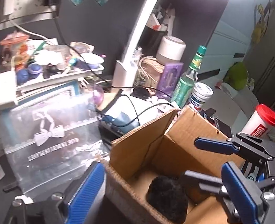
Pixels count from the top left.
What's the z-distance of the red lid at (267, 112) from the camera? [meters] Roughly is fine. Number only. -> 0.37
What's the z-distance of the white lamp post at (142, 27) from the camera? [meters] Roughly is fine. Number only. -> 0.37
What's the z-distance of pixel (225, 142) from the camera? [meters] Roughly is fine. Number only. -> 0.18
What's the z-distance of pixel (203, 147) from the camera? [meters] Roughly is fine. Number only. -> 0.20
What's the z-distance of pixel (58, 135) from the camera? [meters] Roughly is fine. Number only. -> 0.31
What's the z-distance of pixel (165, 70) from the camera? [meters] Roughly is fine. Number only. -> 0.52
